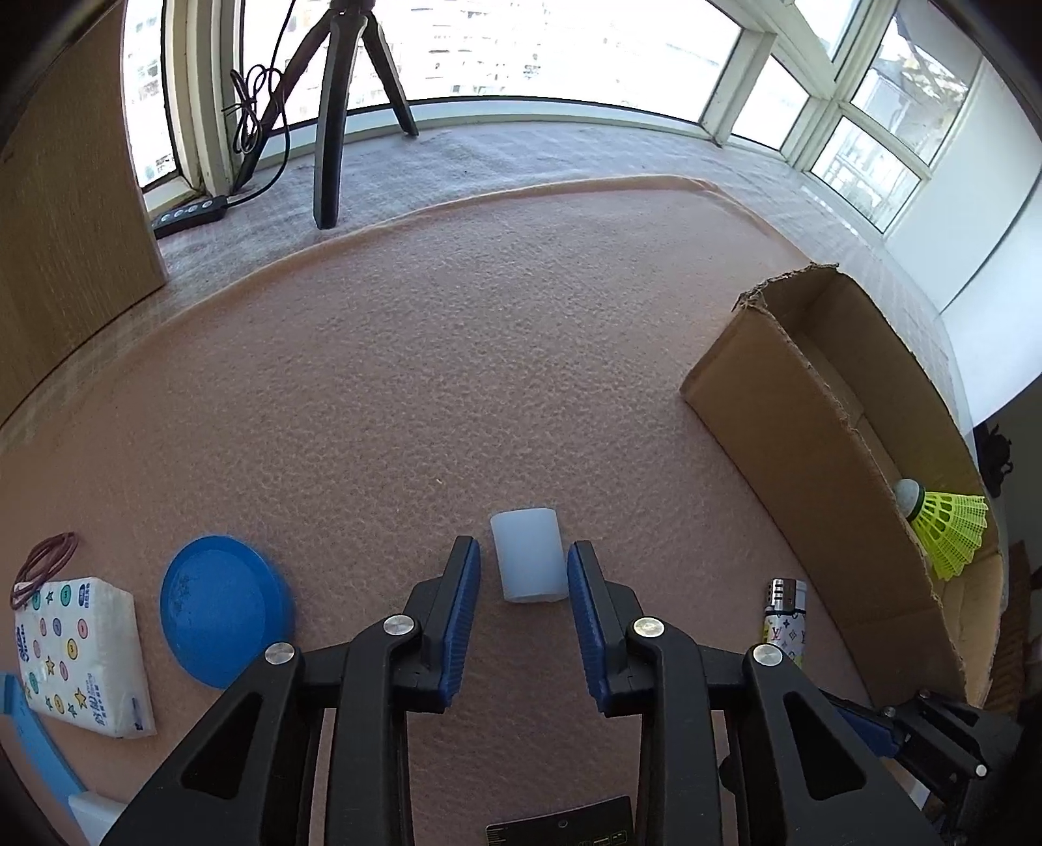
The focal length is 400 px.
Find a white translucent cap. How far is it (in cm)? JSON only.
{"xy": [528, 555], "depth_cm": 12.1}
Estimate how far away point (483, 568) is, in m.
0.126
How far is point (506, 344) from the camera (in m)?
0.175
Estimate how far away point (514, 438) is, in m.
0.152
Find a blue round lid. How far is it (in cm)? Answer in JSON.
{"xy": [222, 609], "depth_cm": 8.8}
